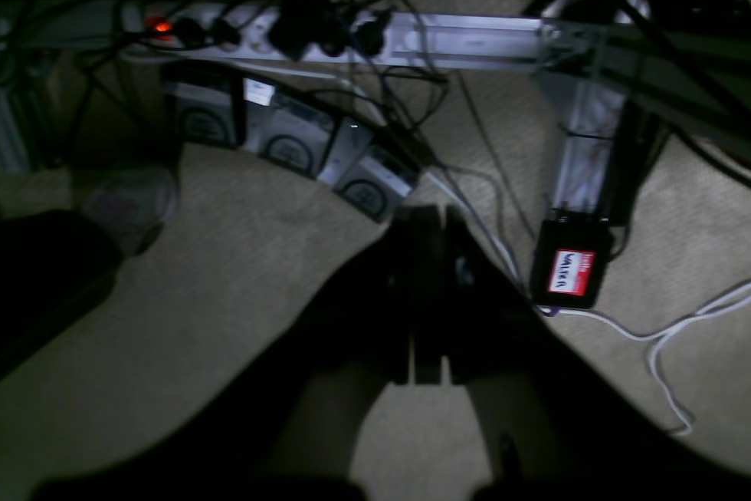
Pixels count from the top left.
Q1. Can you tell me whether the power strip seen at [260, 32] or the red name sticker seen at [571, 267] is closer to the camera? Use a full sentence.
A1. Between the power strip seen at [260, 32] and the red name sticker seen at [571, 267], the one closer to the camera is the power strip.

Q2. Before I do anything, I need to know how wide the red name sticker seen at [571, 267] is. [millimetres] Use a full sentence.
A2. Measured across, the red name sticker seen at [571, 267] comes to 56 millimetres.

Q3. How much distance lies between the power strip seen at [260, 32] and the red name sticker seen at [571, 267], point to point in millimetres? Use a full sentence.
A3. The real-world distance between the power strip seen at [260, 32] and the red name sticker seen at [571, 267] is approximately 496 millimetres.

